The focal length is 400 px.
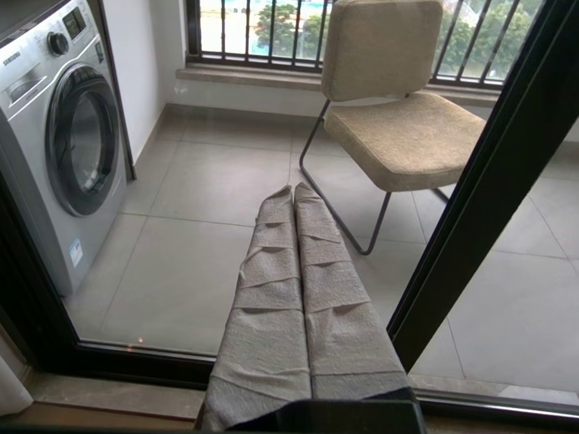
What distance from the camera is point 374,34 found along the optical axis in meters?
1.589

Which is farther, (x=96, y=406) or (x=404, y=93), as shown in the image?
(x=404, y=93)

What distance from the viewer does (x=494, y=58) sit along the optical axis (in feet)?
6.858

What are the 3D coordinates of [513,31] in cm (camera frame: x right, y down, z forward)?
(106.5, -89.1, 199.3)

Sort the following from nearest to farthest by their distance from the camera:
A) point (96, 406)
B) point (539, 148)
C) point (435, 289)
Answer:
point (539, 148)
point (435, 289)
point (96, 406)

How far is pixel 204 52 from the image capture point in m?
2.065

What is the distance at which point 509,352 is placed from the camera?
134.3 cm

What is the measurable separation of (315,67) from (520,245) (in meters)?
1.274

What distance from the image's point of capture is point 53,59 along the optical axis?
1.031 metres

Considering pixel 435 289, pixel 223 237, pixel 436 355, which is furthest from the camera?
pixel 223 237

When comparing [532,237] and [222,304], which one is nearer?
[222,304]

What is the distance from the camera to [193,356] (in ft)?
3.560

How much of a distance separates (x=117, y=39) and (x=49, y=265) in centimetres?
90.1

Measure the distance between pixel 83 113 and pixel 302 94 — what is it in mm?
1178

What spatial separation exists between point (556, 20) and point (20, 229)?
1006 millimetres

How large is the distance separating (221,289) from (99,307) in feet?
1.386

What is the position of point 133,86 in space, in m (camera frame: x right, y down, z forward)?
(-0.684, -0.566, 1.689)

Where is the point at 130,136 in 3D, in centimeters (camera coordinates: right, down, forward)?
(-70.2, -35.1, 170.0)

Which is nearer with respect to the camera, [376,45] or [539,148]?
[539,148]

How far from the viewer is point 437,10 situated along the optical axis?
5.413 feet

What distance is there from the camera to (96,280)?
1.394 meters

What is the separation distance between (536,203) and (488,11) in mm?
922

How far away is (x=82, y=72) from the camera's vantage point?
1.159 meters
